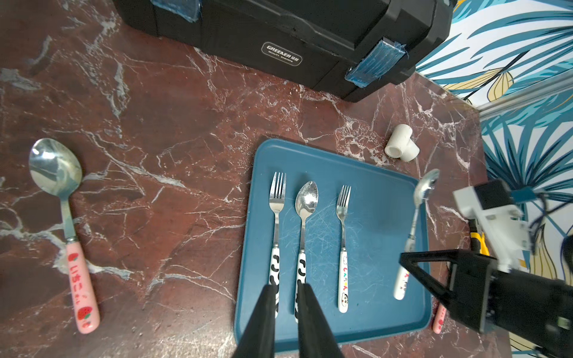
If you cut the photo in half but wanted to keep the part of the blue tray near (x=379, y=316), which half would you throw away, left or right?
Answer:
Left
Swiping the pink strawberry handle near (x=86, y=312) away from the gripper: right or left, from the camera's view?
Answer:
Left
